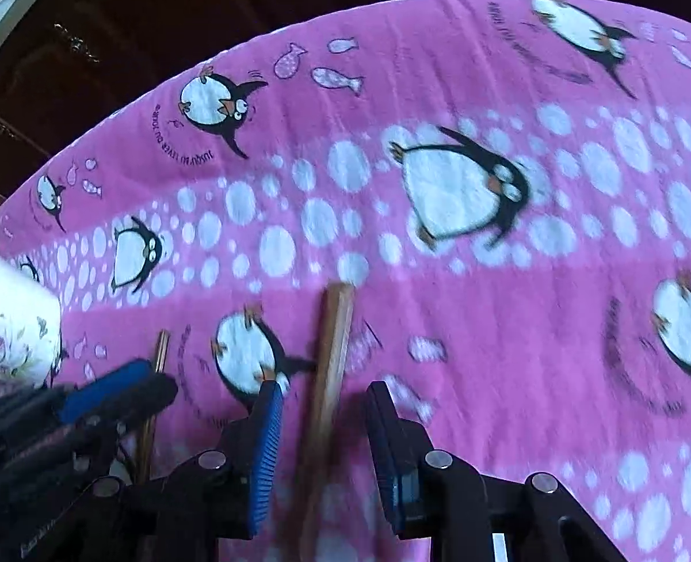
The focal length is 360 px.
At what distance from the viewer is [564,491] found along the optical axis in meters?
0.059

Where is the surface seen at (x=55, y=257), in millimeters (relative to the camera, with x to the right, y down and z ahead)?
(-254, -26, 236)

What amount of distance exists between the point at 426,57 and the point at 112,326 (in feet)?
0.747

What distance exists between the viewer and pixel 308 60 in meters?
0.149

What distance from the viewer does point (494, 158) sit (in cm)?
13.1

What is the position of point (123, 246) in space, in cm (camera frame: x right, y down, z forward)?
(-14.7, -2.6, 20.4)

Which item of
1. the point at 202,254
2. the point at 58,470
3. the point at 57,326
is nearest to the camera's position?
the point at 58,470

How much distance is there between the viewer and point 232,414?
14.1cm

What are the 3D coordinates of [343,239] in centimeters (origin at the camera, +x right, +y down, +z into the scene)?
(-0.1, -1.8, 15.1)

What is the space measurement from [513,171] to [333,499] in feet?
0.478

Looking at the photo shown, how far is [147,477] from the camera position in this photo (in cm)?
13.9

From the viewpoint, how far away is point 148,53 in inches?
20.62

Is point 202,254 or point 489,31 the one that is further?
point 202,254

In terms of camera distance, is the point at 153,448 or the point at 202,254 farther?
the point at 202,254

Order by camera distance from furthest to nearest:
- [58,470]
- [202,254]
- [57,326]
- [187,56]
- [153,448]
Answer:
[187,56], [57,326], [202,254], [153,448], [58,470]

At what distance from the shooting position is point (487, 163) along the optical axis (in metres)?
0.133

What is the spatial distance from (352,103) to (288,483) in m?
0.165

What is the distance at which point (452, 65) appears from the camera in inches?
5.15

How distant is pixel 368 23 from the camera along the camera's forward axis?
0.138 metres

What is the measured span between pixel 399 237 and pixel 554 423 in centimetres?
9.4

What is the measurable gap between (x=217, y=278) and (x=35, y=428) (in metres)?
0.126

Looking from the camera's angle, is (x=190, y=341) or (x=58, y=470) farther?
(x=190, y=341)

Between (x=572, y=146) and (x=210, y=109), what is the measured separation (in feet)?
0.581
